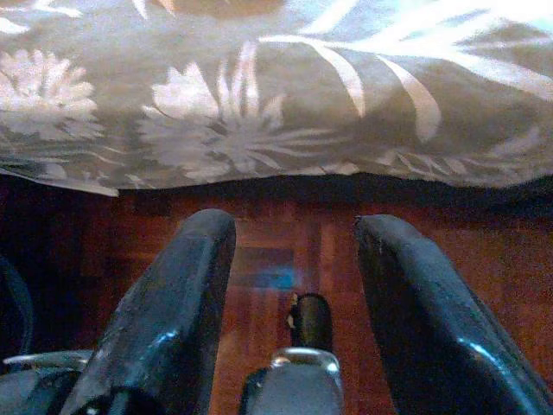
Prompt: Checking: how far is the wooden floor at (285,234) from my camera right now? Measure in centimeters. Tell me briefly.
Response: Maybe 68.9 cm.

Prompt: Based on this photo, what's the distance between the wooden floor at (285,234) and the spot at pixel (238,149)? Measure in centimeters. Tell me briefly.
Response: About 35.9 cm, straight-line.

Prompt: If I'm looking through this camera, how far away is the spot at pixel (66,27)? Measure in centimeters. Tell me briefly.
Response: Maybe 27.9 cm.

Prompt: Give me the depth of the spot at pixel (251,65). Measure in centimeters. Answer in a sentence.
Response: The spot at pixel (251,65) sits about 27.8 cm away.

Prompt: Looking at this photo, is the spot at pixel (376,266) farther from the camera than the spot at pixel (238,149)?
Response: No

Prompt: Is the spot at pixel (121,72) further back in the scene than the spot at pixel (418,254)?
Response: Yes

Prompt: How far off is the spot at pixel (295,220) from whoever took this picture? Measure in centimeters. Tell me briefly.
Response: 69.1 cm or so.

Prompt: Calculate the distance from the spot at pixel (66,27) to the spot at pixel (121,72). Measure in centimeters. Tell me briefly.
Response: About 5.4 cm apart.

